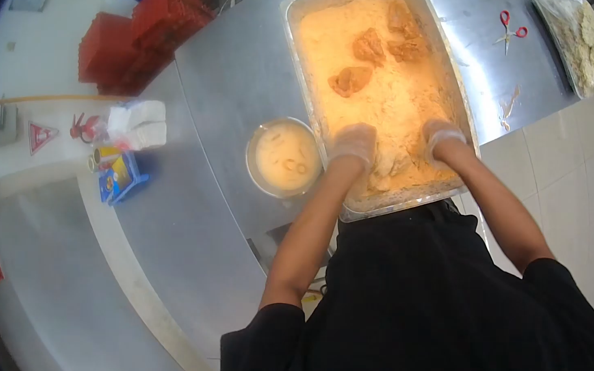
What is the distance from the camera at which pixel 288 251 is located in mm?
389

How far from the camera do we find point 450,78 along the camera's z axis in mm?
413

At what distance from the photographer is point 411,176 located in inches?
21.55

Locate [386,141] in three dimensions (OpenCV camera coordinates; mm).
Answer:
(198, -99, 525)

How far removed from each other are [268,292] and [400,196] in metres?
0.341

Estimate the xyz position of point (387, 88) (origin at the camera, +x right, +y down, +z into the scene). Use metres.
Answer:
(0.210, -0.234, 0.535)

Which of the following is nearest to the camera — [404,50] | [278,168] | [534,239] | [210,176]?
[534,239]

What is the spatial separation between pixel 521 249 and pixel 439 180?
260mm

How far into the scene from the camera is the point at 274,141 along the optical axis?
628mm

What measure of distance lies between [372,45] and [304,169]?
35.2cm

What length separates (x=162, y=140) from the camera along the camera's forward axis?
77.8 centimetres

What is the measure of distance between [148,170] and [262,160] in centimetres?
56.3

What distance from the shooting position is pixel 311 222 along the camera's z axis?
397mm

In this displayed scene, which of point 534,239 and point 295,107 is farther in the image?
point 295,107

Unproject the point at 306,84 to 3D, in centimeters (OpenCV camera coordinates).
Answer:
(1.3, -20.9, 48.7)

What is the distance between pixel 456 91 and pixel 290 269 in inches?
18.39

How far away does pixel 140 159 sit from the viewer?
86.2cm

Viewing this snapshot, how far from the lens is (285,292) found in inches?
14.00

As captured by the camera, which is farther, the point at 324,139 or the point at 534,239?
the point at 324,139

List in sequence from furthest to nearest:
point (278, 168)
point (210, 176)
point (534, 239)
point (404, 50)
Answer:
point (210, 176)
point (278, 168)
point (404, 50)
point (534, 239)

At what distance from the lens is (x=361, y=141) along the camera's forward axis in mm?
434

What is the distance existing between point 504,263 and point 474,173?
17.3 cm
